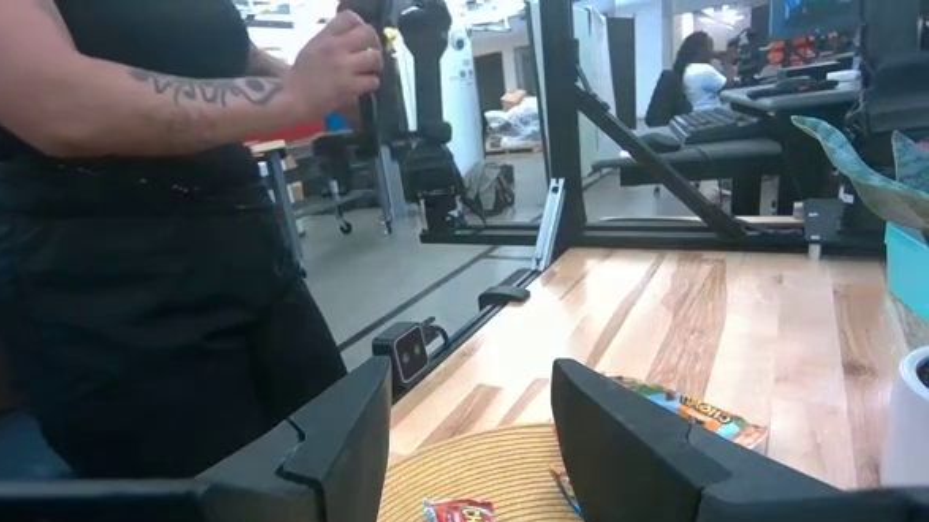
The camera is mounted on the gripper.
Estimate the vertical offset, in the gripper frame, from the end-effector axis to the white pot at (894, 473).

It's 13.7 cm down.

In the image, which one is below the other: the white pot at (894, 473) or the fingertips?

The white pot at (894, 473) appears below the fingertips in the image.

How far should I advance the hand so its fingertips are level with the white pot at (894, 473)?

Approximately 13.1 cm.

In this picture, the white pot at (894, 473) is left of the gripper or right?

Going by the photo, right.

